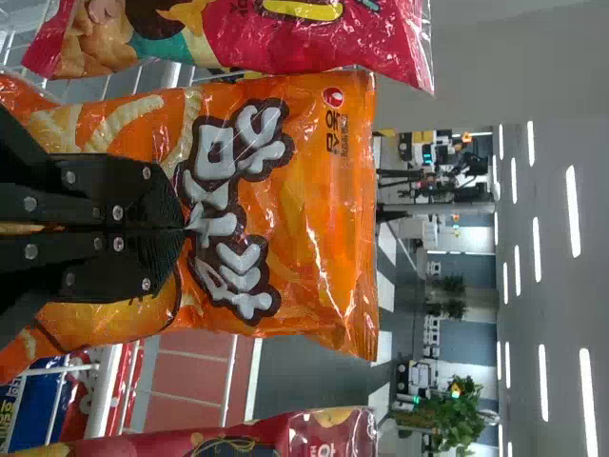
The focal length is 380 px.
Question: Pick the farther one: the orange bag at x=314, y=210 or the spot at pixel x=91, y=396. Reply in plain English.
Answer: Looks like the spot at pixel x=91, y=396.

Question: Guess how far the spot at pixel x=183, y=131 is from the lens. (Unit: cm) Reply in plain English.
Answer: About 17.5cm.

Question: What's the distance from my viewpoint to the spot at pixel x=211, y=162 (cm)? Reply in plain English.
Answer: The depth is 17.2cm.

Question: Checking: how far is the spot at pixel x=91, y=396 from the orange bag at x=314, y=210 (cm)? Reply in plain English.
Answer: Looks like 21.0cm.

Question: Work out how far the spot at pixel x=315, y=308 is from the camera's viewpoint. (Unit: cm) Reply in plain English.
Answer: That's 17.1cm.

